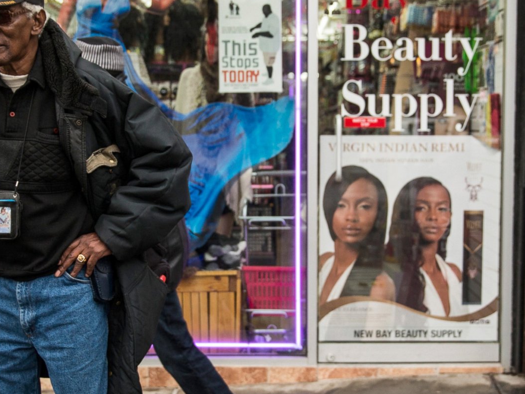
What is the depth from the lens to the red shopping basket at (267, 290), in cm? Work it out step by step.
Opposite edges: (243, 283), (294, 283)
Real size across the view ≈ 29.0 cm
Size in the image = 294 − 243 = 51 px
Focal length ≈ 1020 px
Depth = focal length × real size / size in the image = 1020 × 29.0 / 51 = 580.0 cm
